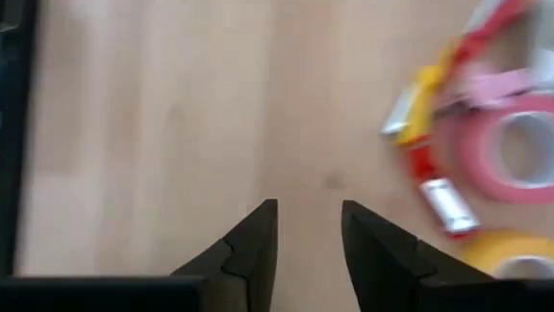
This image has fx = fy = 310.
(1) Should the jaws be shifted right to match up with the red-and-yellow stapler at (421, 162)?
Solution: Yes.
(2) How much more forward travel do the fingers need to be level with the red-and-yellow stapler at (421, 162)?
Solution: 79 millimetres.
